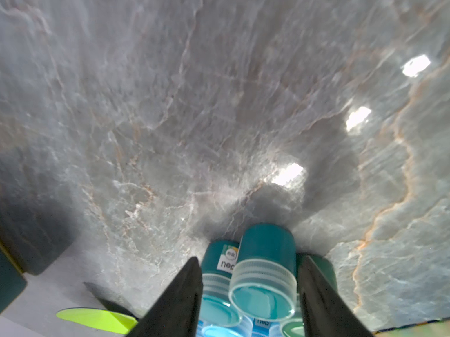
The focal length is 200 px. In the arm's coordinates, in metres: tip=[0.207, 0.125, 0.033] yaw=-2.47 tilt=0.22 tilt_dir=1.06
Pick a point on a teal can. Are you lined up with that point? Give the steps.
Teal can: pixel (265, 248)
Going straight down, the gripper lands at: (248, 270)
Offset right in the picture ≈ 0.007 m
Offset up in the picture ≈ 0.004 m
Picture right, in the arm's axes = (cos(yaw), sin(yaw)) = (cos(-2.47), sin(-2.47)) = (-0.783, -0.622)
Picture up, in the arm's axes = (-sin(yaw), cos(yaw)) = (0.622, -0.783)
Move = offset right * picture right + offset up * picture up = 0.007 * (-0.783, -0.622) + 0.004 * (0.622, -0.783) = (-0.003, -0.007) m
Target = tip + move = (0.207, 0.125) + (-0.003, -0.007) = (0.204, 0.118) m
Length of the move = sqrt((-0.003)^2 + (-0.007)^2) = 0.008 m
Lined up (within 0.02 m)? 0.008 < 0.02, so yes
